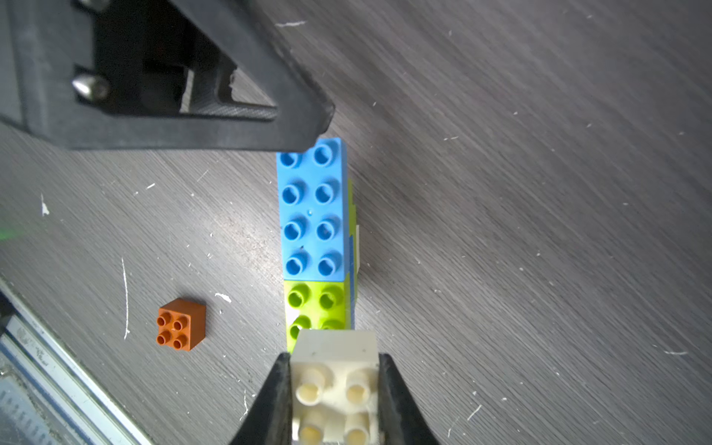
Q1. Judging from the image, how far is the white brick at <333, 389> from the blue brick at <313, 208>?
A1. About 2.6in, straight-line.

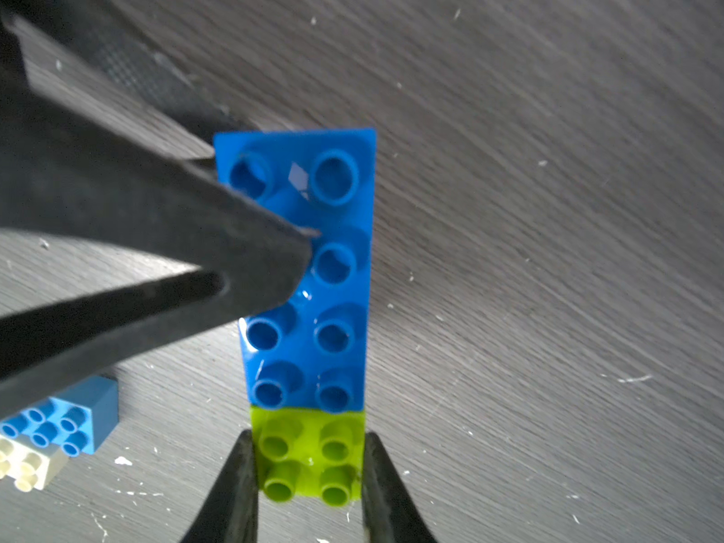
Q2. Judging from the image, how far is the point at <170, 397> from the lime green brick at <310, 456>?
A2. About 4.6in, straight-line.

